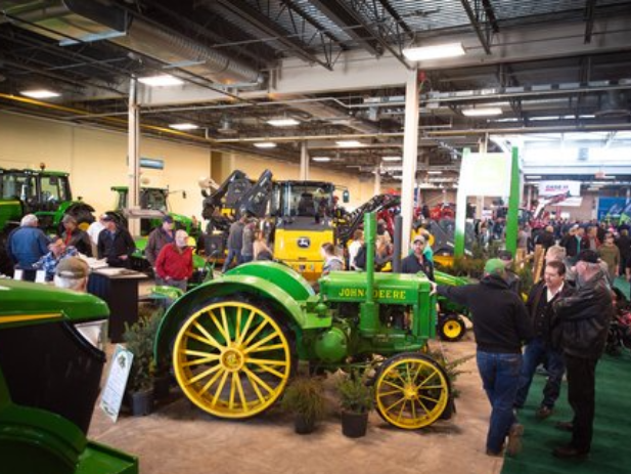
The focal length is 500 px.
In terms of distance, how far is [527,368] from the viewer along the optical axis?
177 inches

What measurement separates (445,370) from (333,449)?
3.57ft

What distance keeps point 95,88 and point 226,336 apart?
40.9 ft

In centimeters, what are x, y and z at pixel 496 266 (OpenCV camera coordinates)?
(132, 22, 363)

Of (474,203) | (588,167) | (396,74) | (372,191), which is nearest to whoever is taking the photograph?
(396,74)

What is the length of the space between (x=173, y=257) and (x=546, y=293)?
14.1 ft

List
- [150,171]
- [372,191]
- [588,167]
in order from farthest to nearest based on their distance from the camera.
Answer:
[372,191], [588,167], [150,171]

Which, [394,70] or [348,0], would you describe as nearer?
[348,0]

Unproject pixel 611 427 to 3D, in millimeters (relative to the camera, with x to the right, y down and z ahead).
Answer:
(2567, 1652, 4333)

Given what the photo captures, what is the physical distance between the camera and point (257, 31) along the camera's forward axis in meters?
9.58

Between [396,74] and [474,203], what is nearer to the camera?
[396,74]

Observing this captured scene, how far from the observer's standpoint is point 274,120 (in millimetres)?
14411

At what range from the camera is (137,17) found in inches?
296

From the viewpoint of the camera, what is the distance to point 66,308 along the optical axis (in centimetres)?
172

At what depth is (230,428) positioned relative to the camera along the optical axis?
12.8 feet

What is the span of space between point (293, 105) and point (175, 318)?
35.8 feet

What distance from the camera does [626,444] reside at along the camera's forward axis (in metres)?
3.99

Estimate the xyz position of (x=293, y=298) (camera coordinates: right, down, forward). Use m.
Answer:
(-0.20, 0.54, 4.37)

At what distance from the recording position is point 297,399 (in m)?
3.83

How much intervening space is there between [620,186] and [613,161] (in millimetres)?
10599

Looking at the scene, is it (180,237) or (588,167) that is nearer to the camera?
(180,237)

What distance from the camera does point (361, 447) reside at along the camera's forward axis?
3648 mm

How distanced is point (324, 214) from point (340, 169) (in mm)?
22804
